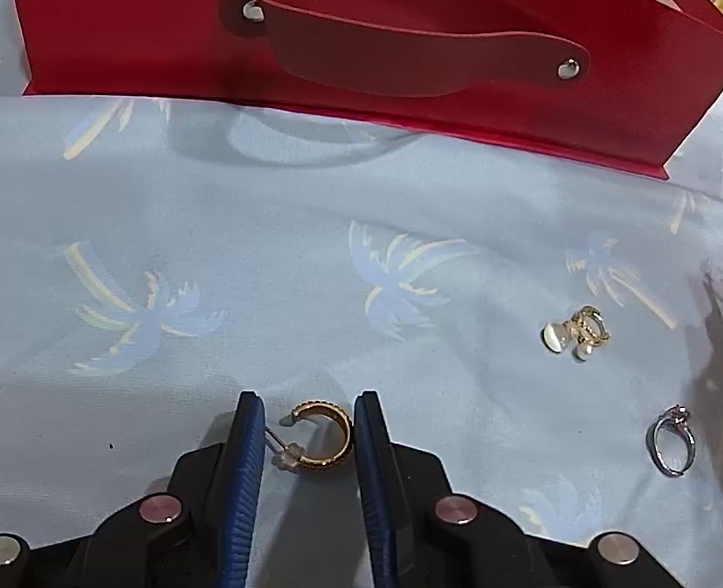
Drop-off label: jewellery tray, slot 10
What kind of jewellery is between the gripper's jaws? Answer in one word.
Earring
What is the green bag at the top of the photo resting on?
The bag is red; it's on patterned fabric.
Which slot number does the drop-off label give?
Slot 10
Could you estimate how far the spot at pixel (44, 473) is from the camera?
Approx. 106 millimeters
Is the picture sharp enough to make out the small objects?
Yes, the small objects are clear enough to make out, though the image is a little soft.
